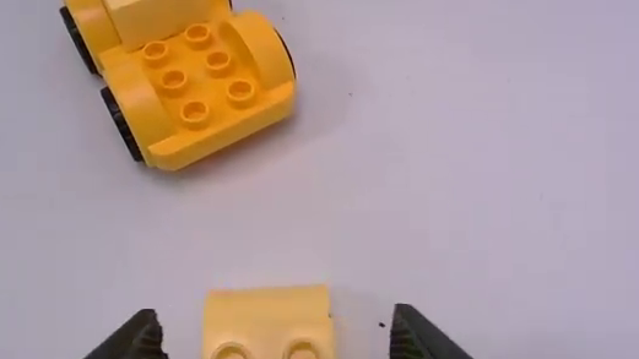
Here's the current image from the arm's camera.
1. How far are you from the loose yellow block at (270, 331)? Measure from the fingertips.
About 15 millimeters.
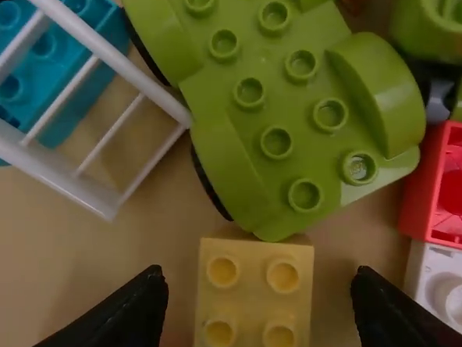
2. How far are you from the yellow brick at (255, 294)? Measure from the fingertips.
About 8 millimeters.
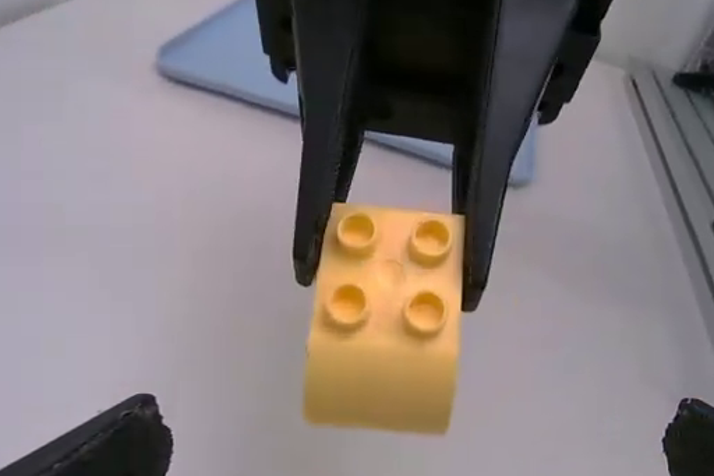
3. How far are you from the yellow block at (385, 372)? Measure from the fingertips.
About 18 millimeters.
